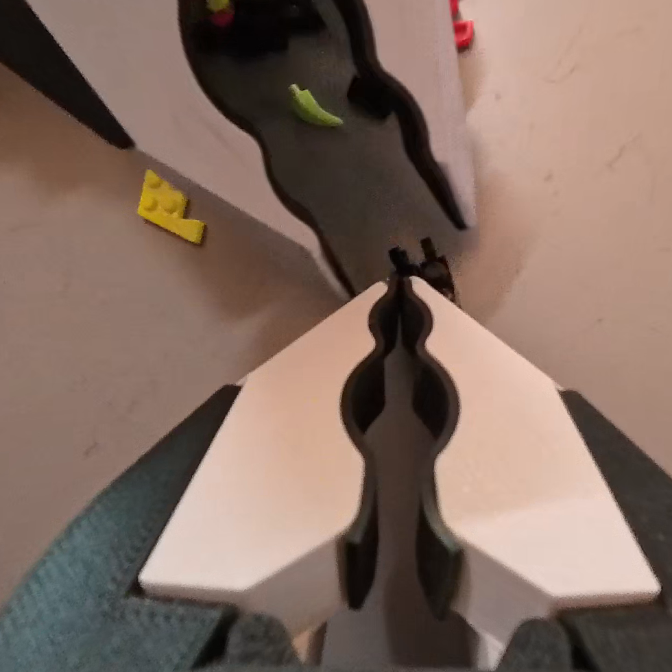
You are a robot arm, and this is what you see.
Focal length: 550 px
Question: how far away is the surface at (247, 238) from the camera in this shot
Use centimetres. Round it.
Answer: 18 centimeters

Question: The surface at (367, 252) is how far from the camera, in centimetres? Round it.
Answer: 17 centimeters

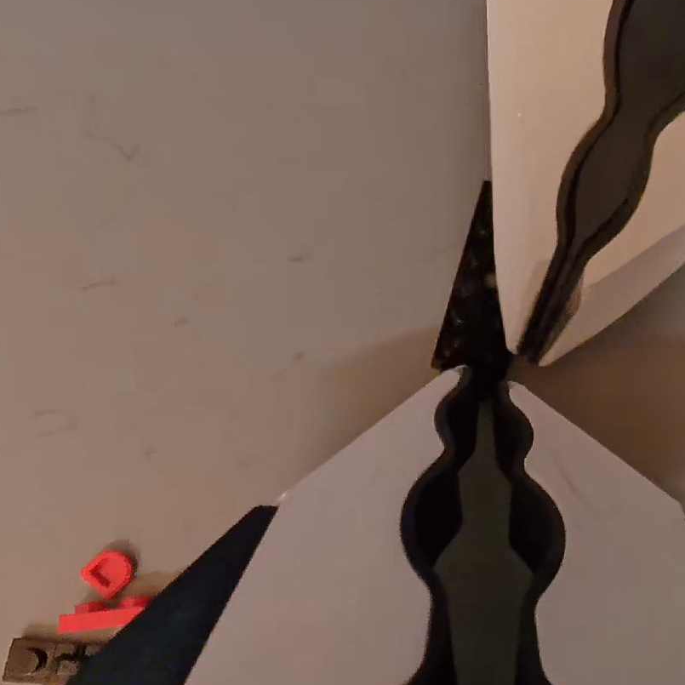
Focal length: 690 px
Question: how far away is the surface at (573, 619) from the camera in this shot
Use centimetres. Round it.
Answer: 7 centimeters

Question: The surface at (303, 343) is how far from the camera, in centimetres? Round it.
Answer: 16 centimeters

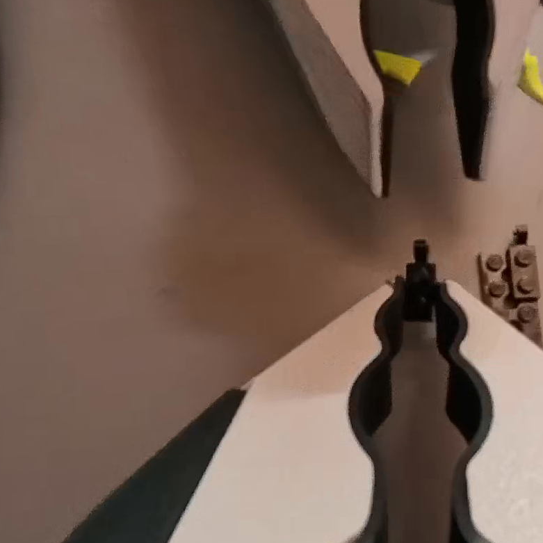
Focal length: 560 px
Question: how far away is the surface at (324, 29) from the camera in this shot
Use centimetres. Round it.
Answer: 12 centimeters

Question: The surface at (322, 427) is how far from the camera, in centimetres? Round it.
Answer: 9 centimeters

